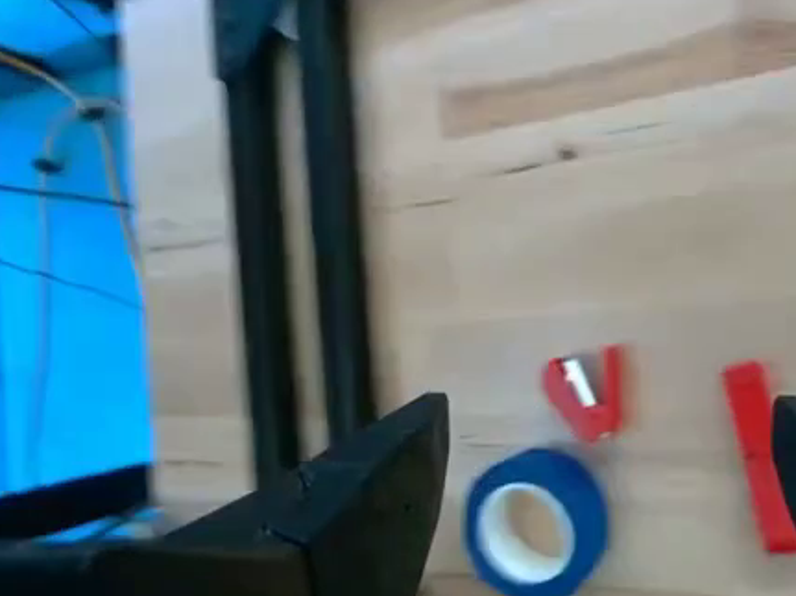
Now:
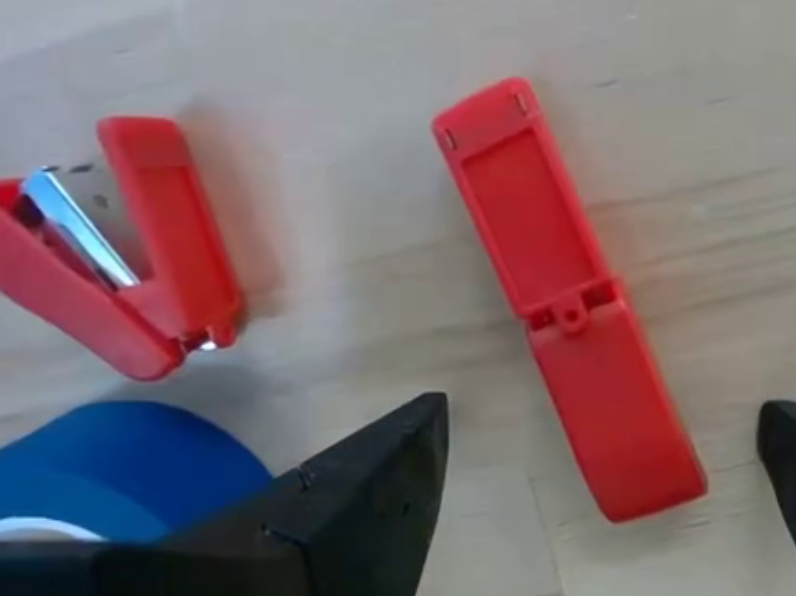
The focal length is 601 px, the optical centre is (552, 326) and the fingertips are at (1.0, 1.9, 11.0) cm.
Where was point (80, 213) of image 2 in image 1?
[582, 376]
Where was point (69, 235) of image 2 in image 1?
[575, 382]
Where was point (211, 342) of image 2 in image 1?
[609, 433]
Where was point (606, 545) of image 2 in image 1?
[761, 576]
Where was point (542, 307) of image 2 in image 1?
[753, 450]
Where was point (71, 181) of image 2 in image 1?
[580, 362]
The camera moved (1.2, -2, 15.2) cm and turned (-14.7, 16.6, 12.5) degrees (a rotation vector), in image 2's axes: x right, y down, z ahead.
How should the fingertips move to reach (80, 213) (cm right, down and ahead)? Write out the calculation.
Match in image 1: (582, 376)
Lens distortion: small
Without the rotation = (582, 376) rotated by (14.7, -16.6, -12.5) degrees = (398, 232)
Disparity in x = 398 − 80 = 318 px
Pixels from centre = 398 − 552 = -154 px
Depth = (focal length × move right − pixels from centre × move ahead) / disparity = (601 × 1.2 − (-154) × 15.2) / 318 = (721.2 − (-2340.8)) / 318 = 3062 / 318 = 9.6 cm
Right of the camera = (x − centre x) × depth / focal length = (80 − 552) × 9.6 / 601 = -7.5 cm
Down from the camera = (y − centre y) × depth / focal length = (213 − 326) × 9.6 / 601 = -1.8 cm
From the fingertips = (right, down, depth) − fingertips = (-7.5, -1.8, 9.6) − (1.0, 1.9, 11.0) = (-8.5, -3.7, -1.4) cm
Would the fingertips close on that exact spot? no
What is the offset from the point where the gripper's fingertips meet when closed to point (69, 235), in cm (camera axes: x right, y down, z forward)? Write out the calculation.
Match in image 1: (575, 382)
Lens distortion: small
Without the rotation = (575, 382) rotated by (14.7, -16.6, -12.5) degrees = (392, 239)
Disparity in x = 392 − 69 = 323 px
Pixels from centre = 392 − 552 = -160 px
Depth = (focal length × move right − pixels from centre × move ahead) / disparity = (601 × 1.2 − (-160) × 15.2) / 323 = (721.2 − (-2432)) / 323 = 3153.2 / 323 = 9.8 cm
Right of the camera ≈ -8.0 cm
Down from the camera ≈ -1.5 cm
From the fingertips = (right, down, depth) − fingertips = (-8.0, -1.5, 9.8) − (1.0, 1.9, 11.0) = (-9.0, -3.4, -1.2) cm
Would the fingertips close on that exact spot? no
